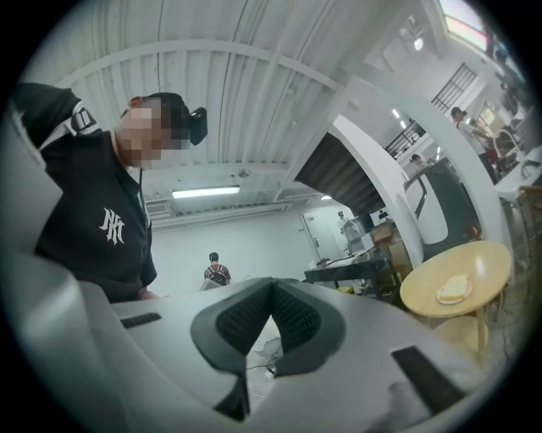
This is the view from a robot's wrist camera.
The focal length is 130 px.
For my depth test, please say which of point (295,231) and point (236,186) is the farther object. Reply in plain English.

It's point (295,231).

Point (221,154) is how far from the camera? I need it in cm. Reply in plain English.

Roughly 182 centimetres from the viewpoint.

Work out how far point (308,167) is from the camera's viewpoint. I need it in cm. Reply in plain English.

Around 255 centimetres.

